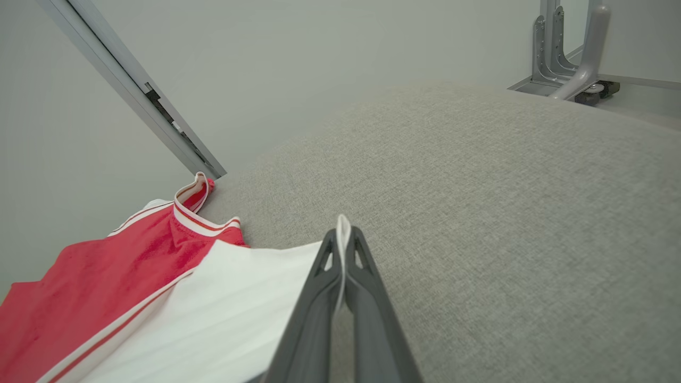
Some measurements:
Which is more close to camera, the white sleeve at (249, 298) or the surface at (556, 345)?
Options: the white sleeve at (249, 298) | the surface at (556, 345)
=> the surface at (556, 345)
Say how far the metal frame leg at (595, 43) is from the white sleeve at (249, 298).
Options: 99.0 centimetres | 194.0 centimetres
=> 99.0 centimetres
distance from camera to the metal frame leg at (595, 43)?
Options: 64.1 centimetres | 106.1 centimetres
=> 64.1 centimetres
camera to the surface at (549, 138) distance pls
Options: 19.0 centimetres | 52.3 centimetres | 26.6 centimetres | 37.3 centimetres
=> 19.0 centimetres
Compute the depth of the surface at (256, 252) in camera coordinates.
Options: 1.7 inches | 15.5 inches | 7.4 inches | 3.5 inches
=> 7.4 inches
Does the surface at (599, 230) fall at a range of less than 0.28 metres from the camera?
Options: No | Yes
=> Yes
